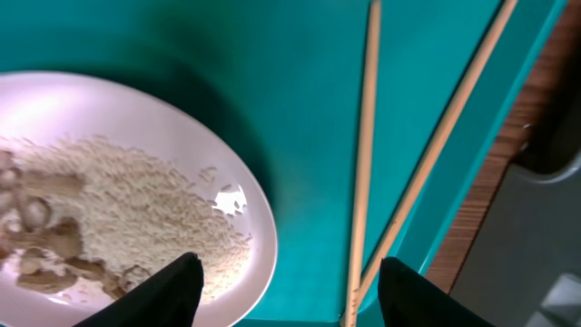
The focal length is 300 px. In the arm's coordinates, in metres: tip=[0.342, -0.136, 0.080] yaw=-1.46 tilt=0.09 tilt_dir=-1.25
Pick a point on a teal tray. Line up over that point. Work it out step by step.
Teal tray: pixel (252, 63)
Going straight down, the gripper lands at: (278, 164)
Offset right in the picture ≈ -0.012 m
Offset up in the picture ≈ 0.055 m
Picture right, in the arm's axes = (cos(yaw), sin(yaw)) = (cos(-1.46), sin(-1.46)) = (0.111, -0.994)
Picture up, in the arm's axes = (-sin(yaw), cos(yaw)) = (0.994, 0.111)
Move = offset right * picture right + offset up * picture up = -0.012 * (0.111, -0.994) + 0.055 * (0.994, 0.111) = (0.053, 0.018) m
Goal = tip + move = (0.342, -0.136) + (0.053, 0.018) = (0.395, -0.118) m
Length of the move = sqrt(0.053^2 + 0.018^2) = 0.056 m
Lined up before the move (within 0.02 m)? 0.056 >= 0.02, so no
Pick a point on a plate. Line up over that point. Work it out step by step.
Plate: pixel (57, 105)
Going straight down, the gripper lands at: (278, 164)
Offset right in the picture ≈ -0.103 m
Offset up in the picture ≈ 0.037 m
Picture right, in the arm's axes = (cos(yaw), sin(yaw)) = (cos(-1.46), sin(-1.46)) = (0.111, -0.994)
Picture up, in the arm's axes = (-sin(yaw), cos(yaw)) = (0.994, 0.111)
Move = offset right * picture right + offset up * picture up = -0.103 * (0.111, -0.994) + 0.037 * (0.994, 0.111) = (0.025, 0.106) m
Goal = tip + move = (0.342, -0.136) + (0.025, 0.106) = (0.367, -0.030) m
Length of the move = sqrt(0.025^2 + 0.106^2) = 0.109 m
Lined up before the move (within 0.02 m)? 0.109 >= 0.02, so no
